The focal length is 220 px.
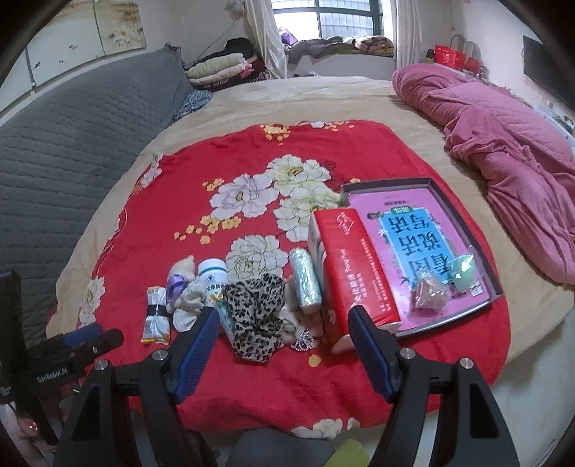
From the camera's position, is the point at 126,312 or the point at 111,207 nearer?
the point at 126,312

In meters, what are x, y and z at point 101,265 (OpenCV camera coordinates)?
(-0.466, 0.036, 0.413)

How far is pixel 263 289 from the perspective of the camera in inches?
10.45

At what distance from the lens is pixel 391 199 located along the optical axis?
16.24 inches

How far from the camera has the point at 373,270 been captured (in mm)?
241

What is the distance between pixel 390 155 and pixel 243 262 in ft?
1.57

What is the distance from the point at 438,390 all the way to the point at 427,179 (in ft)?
1.58

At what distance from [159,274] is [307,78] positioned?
1.68 meters

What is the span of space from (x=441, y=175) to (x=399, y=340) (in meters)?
0.48

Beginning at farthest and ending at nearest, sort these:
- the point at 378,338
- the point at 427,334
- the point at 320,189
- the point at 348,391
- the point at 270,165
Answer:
the point at 270,165 → the point at 320,189 → the point at 427,334 → the point at 348,391 → the point at 378,338

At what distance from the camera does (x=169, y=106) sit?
1.05 m

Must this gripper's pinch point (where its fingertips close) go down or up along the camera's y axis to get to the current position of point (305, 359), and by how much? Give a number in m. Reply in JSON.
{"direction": "down", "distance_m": 0.099}

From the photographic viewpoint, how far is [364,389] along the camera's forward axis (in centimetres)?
21.8

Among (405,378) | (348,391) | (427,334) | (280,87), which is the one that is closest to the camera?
(405,378)

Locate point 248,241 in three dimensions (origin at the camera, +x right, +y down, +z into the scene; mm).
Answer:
(-66, -18, 393)

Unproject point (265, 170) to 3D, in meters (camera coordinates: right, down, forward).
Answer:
(-0.050, -0.204, 0.527)

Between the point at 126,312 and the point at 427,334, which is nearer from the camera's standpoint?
the point at 427,334

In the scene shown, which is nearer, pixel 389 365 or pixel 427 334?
pixel 389 365

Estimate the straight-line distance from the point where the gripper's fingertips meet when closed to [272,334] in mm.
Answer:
136

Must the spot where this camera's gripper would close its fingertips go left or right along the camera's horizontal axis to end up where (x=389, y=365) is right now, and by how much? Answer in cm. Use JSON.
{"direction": "right", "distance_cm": 3.8}

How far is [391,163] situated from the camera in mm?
493

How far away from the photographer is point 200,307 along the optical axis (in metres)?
0.28

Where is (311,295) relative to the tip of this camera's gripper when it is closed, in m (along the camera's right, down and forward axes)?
(0.029, 0.015, 0.120)

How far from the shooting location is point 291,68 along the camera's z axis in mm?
2035

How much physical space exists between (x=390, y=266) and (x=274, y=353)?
22.1 cm

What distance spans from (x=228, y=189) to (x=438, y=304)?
1.597ft

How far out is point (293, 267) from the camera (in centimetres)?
27.5
